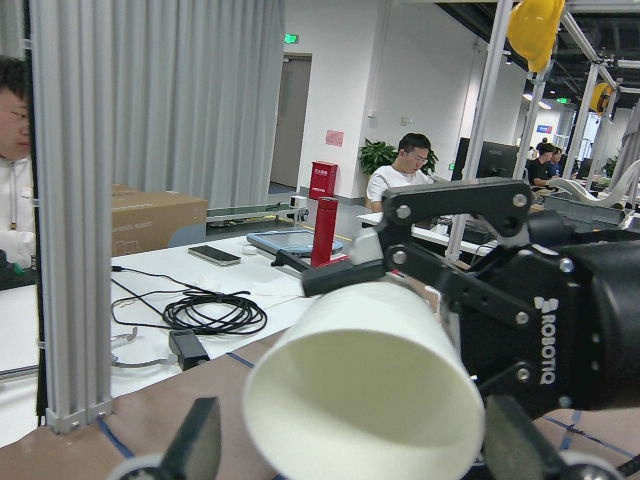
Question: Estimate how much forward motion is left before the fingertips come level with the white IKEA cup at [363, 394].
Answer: Roughly 42 mm

